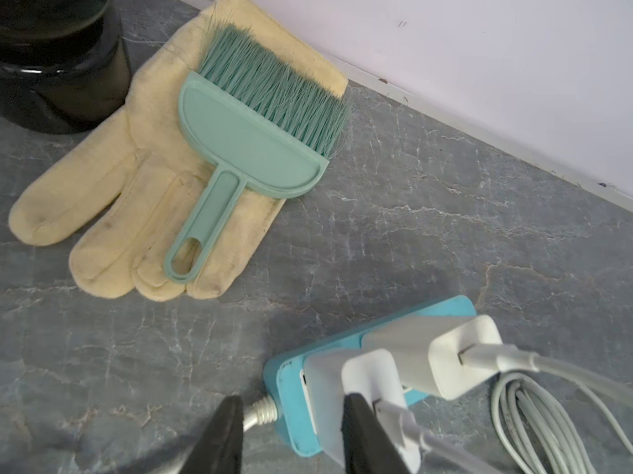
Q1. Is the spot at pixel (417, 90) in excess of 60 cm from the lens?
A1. nope

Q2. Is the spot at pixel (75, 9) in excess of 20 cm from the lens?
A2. nope

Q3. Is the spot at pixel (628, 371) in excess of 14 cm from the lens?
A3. yep

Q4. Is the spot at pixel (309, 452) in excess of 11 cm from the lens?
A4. yep

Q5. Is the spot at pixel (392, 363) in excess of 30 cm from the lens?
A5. nope

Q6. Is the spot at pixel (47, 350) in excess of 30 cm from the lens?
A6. nope

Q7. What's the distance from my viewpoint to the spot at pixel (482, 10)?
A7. 27.9 cm

